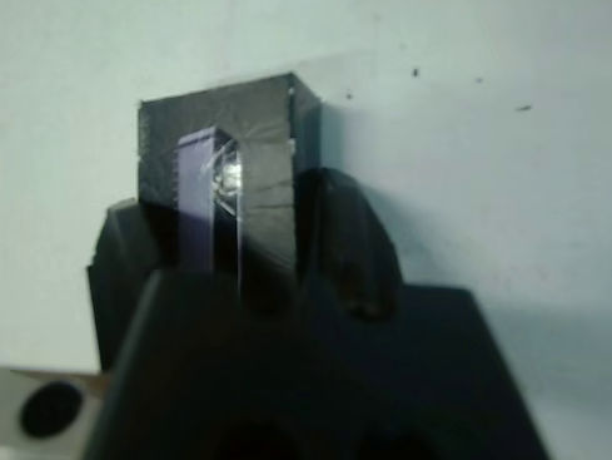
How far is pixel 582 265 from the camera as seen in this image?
101 mm

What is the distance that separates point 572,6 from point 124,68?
159 millimetres

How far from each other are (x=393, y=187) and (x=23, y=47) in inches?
7.38

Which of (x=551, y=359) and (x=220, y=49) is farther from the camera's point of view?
(x=220, y=49)

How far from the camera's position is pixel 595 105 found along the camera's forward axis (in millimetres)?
98

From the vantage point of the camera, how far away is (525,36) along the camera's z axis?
10.1 centimetres

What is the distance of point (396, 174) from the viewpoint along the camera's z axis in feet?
0.370

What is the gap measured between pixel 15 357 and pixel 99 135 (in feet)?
0.364

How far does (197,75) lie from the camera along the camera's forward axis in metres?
0.140

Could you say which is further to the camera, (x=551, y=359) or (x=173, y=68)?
(x=173, y=68)

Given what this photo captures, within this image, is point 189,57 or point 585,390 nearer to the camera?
point 585,390

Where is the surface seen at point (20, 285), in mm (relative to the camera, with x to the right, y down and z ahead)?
(-133, 26, 168)

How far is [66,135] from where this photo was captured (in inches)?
6.31

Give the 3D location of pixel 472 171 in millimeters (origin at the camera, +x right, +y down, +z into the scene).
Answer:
(48, -17, 107)

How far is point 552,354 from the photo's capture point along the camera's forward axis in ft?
0.340

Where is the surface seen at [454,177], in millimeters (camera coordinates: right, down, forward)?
(43, -15, 108)

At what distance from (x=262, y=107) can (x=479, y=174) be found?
6.4 cm

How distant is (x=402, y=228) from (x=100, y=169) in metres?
0.128

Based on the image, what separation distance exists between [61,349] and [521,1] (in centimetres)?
21.2

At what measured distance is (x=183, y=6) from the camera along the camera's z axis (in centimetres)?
14.1

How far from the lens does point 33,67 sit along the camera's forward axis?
165 mm
